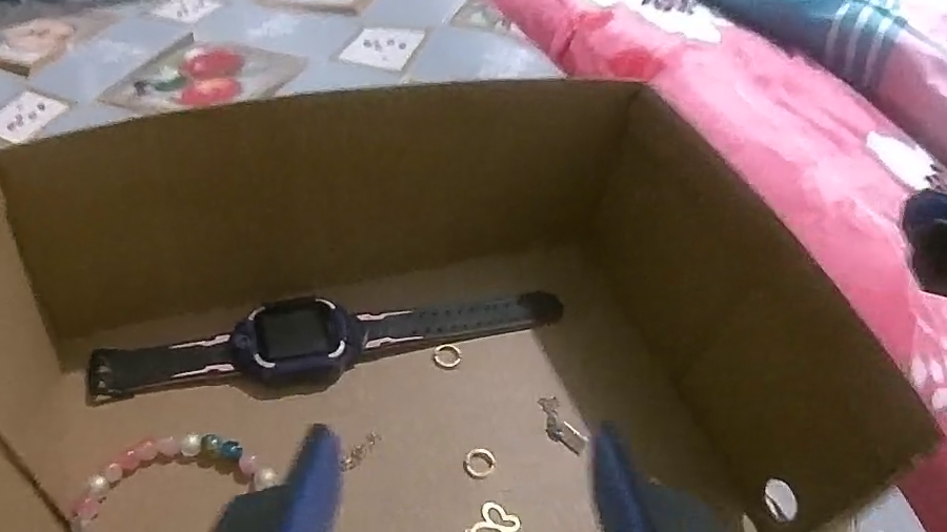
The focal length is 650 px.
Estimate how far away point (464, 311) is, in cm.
32.8
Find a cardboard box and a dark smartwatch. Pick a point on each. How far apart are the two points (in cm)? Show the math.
Cardboard box: at (727, 264), depth ≈ 27.6 cm
Dark smartwatch: at (296, 341), depth ≈ 28.3 cm
Offset across the image ≈ 19.8 cm
Depth offset = 28.3 - 27.6 = 0.7 cm
Straight-line distance = √(offset across the image² + depth offset²) = √(19.8² + 0.7²) = 19.8 cm
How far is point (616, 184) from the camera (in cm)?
33.6
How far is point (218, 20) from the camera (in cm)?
52.2
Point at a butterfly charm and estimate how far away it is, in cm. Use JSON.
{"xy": [498, 525], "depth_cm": 25.8}
